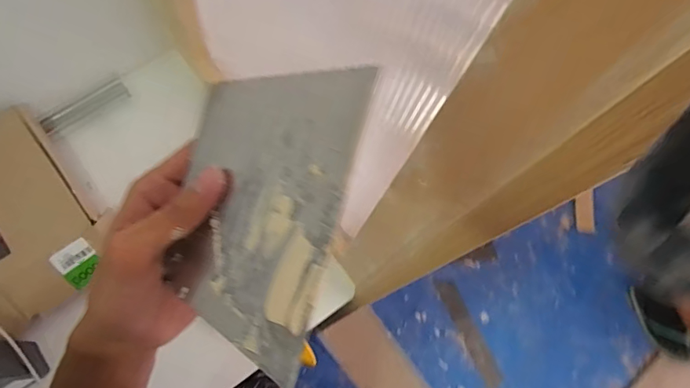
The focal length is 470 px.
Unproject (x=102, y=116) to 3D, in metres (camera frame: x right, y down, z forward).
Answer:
(-0.402, -0.128, 0.738)

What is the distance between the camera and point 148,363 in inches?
11.69

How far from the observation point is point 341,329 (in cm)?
150.4

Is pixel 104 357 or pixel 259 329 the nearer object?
pixel 259 329

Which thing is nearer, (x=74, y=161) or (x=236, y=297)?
(x=236, y=297)

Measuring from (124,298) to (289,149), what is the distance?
4.48 inches

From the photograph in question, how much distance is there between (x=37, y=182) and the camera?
2.088 feet

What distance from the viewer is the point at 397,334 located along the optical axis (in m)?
1.505

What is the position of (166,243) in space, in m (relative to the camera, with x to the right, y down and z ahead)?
(-0.089, 0.024, 0.223)

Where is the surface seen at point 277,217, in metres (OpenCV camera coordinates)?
(-0.032, 0.011, 0.215)

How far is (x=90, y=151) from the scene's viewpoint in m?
0.725

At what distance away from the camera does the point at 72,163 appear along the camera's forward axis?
70.8 centimetres

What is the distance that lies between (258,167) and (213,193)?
2.8 centimetres

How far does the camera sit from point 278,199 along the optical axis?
0.216m

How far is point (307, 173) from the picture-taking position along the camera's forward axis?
211mm

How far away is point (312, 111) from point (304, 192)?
37 millimetres

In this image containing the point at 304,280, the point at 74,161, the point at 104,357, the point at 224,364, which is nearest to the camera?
the point at 304,280

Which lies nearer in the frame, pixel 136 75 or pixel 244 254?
pixel 244 254

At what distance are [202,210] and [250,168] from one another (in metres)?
0.033

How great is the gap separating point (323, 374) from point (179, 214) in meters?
1.309

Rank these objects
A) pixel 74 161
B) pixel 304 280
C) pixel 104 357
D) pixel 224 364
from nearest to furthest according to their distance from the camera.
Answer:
pixel 304 280 < pixel 104 357 < pixel 224 364 < pixel 74 161

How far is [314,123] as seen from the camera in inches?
8.35
